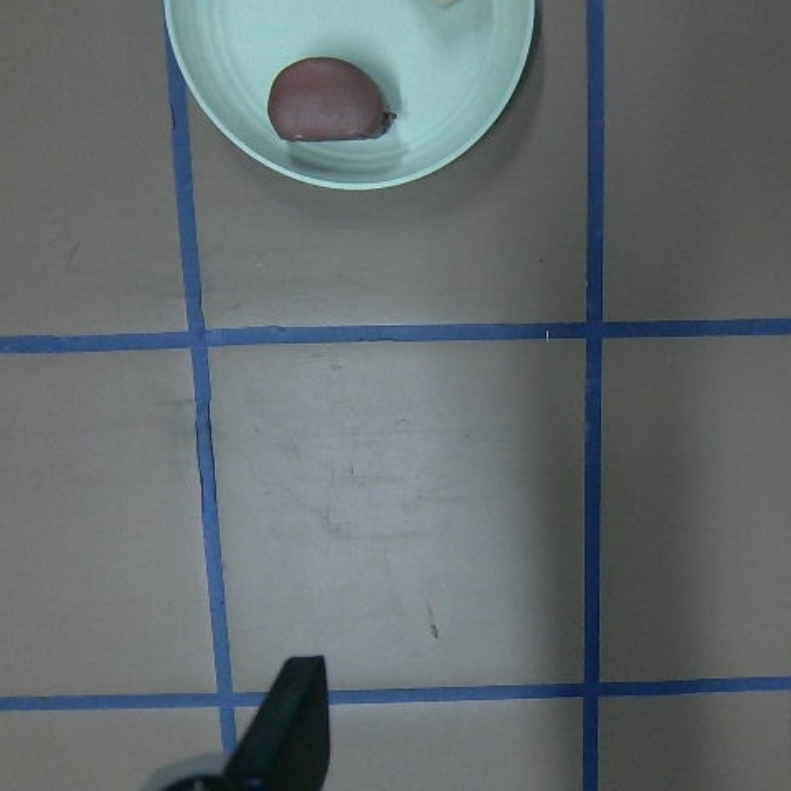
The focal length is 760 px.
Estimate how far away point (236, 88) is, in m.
0.435
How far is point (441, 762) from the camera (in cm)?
51.6
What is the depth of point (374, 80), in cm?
44.1
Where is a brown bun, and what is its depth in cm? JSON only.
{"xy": [331, 98], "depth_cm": 40.5}
